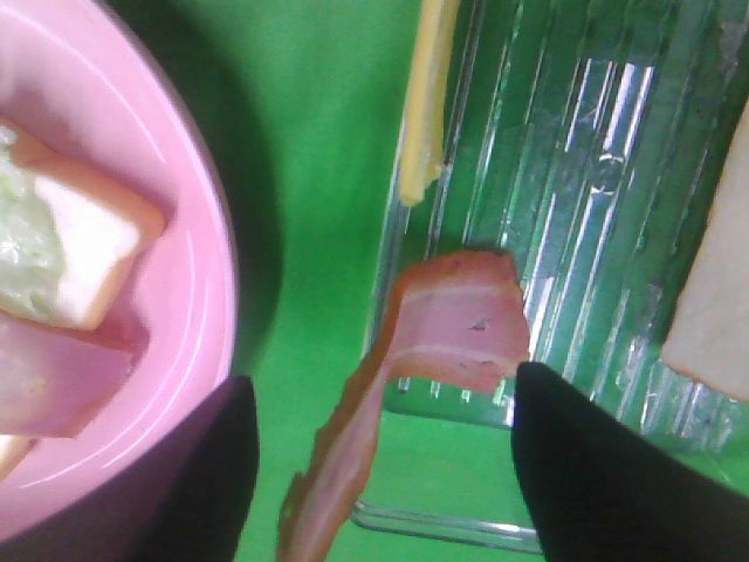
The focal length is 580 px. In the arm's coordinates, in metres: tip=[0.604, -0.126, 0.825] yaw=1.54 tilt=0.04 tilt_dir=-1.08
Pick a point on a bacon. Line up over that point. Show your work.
Bacon: pixel (457, 327)
Where the gripper would land: (377, 330)
Offset right in the picture ≈ 0.026 m
Offset up in the picture ≈ -0.019 m
Picture right, in the arm's axes = (cos(yaw), sin(yaw)) = (cos(1.54), sin(1.54)) = (0.031, 1.000)
Picture up, in the arm's axes = (-sin(yaw), cos(yaw)) = (-1.000, 0.031)
Move = offset right * picture right + offset up * picture up = 0.026 * (0.031, 1.000) + (-0.019) * (-1.000, 0.031) = (0.020, 0.025) m
Target = tip + move = (0.604, -0.126) + (0.020, 0.025) = (0.624, -0.101) m
Length of the move = sqrt(0.020^2 + 0.025^2) = 0.032 m
Already lined up (within 0.02 m)? 0.032 >= 0.02, so no
